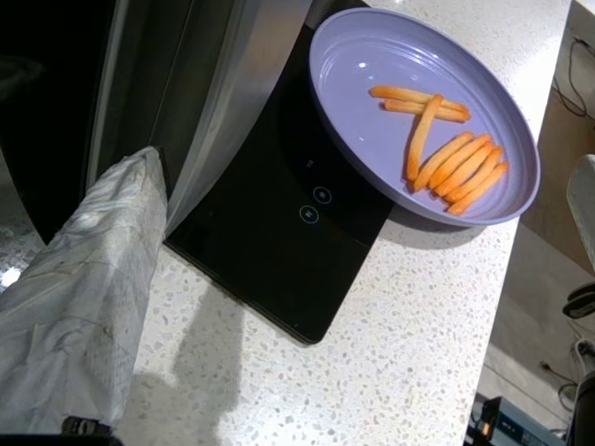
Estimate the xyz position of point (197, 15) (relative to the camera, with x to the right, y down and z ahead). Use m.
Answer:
(-0.023, -0.048, 0.120)

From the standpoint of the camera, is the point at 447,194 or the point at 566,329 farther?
the point at 566,329

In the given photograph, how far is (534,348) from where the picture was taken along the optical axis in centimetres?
144.2

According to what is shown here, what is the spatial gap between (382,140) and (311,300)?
141mm

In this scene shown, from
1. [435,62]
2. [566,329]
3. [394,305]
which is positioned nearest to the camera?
[394,305]

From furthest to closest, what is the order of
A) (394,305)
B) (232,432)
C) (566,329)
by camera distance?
(566,329)
(394,305)
(232,432)

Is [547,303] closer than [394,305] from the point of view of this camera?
No

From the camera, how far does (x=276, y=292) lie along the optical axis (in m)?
0.285

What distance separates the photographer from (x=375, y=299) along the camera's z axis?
0.316m

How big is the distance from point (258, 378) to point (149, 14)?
189mm

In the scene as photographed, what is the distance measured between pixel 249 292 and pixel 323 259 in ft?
0.169

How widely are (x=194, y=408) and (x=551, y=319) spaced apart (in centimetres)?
152.2

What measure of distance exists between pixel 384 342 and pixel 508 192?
0.167 m

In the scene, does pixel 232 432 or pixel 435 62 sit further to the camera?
pixel 435 62

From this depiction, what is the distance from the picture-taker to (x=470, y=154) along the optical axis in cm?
39.3

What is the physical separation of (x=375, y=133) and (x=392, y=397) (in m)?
0.181

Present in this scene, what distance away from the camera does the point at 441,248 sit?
0.361 m

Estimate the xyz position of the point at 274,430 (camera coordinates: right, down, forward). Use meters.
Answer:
(-0.011, 0.098, 0.254)

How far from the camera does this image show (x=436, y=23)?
51.5 cm

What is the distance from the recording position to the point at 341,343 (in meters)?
0.292

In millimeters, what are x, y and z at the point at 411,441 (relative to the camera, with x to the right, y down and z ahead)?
(60, 115, 280)

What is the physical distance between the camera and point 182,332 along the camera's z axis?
25.9cm

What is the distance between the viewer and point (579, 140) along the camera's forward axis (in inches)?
83.68
